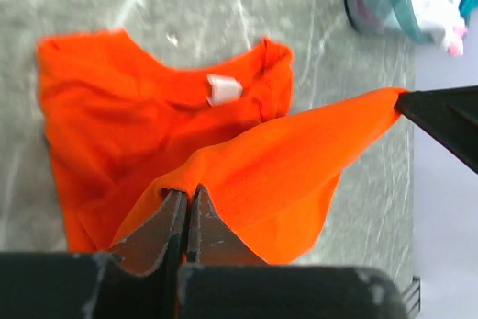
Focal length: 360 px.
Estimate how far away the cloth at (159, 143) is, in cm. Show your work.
Real size ≈ 20.0 cm
Edge pixels: (46, 135), (356, 157)
Apparent size = √((356 - 46)² + (157 - 135)²) = 311 px
Distance from the camera = focal length · real size / apparent size = 360 · 20.0 / 311 = 23.2 cm
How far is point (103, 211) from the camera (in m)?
0.228
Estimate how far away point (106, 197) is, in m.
0.230
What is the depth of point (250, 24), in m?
0.342
